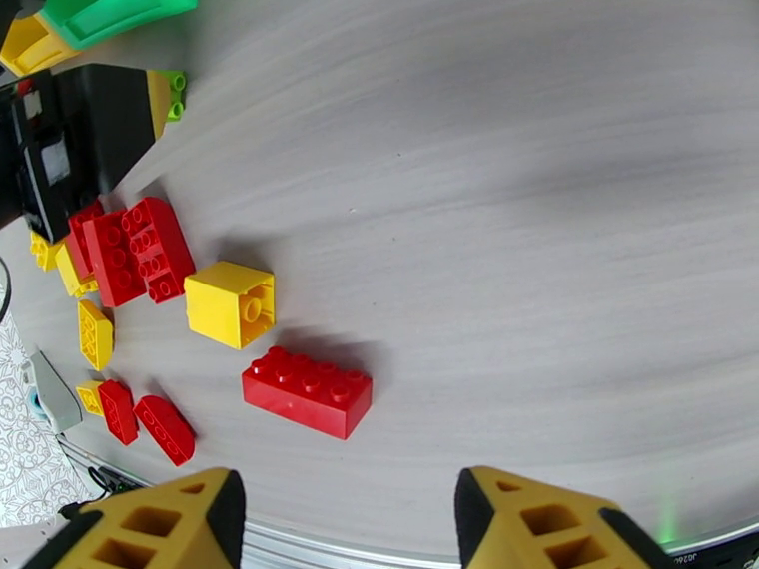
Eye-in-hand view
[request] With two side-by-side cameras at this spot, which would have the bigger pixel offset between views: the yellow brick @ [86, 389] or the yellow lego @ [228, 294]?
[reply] the yellow lego
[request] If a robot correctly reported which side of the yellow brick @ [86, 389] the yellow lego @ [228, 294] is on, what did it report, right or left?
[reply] right
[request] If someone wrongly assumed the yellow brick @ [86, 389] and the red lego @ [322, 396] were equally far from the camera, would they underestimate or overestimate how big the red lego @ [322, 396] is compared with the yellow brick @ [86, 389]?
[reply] overestimate
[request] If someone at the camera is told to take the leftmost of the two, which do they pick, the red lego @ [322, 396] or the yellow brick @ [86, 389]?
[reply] the yellow brick
